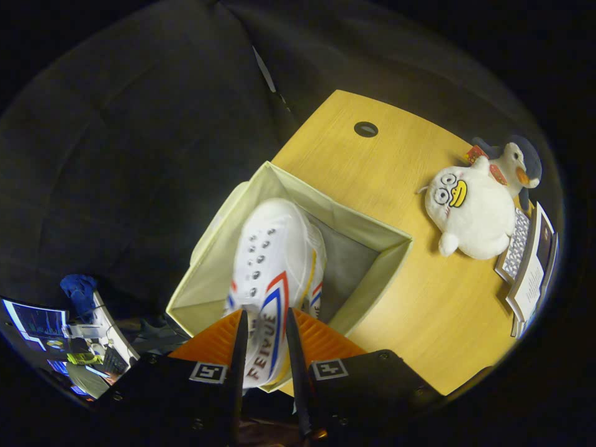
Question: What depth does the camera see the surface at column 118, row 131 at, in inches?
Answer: 13 inches.

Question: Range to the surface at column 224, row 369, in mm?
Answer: 60 millimeters.

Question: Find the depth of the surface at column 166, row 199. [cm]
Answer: 61 centimeters.

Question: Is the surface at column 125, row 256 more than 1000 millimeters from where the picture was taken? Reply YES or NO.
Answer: NO.

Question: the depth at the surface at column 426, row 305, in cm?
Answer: 28 centimeters.

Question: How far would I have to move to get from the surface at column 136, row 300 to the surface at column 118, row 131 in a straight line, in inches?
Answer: 37 inches.

